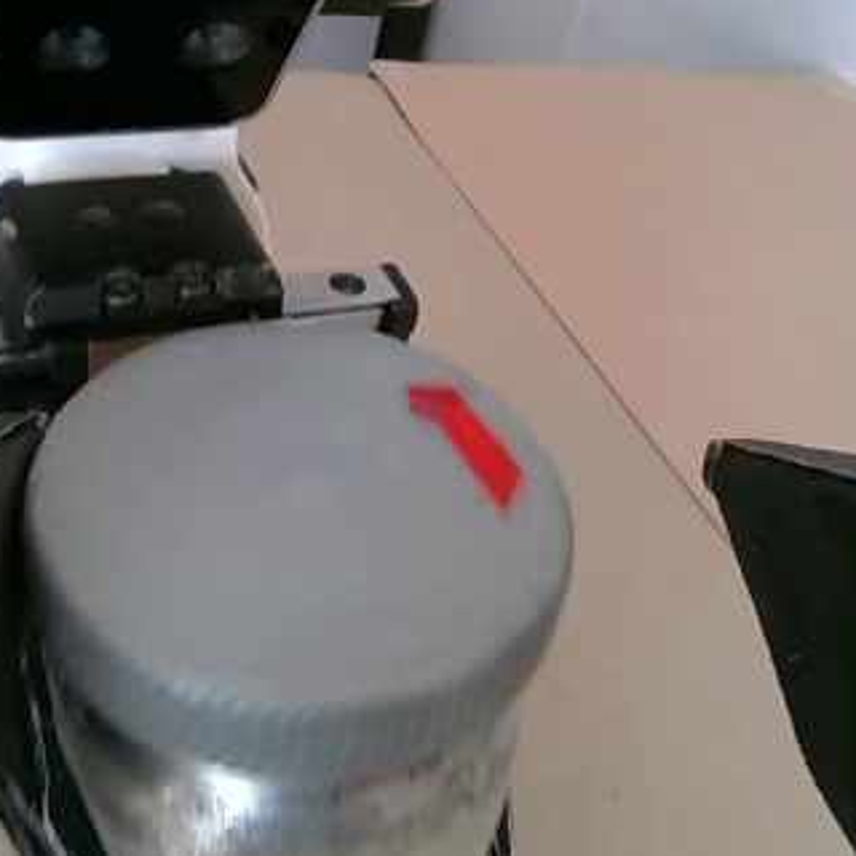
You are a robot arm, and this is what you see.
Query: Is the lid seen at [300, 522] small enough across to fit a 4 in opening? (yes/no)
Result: yes
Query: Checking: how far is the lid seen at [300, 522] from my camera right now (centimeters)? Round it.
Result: I'd estimate 9 cm.
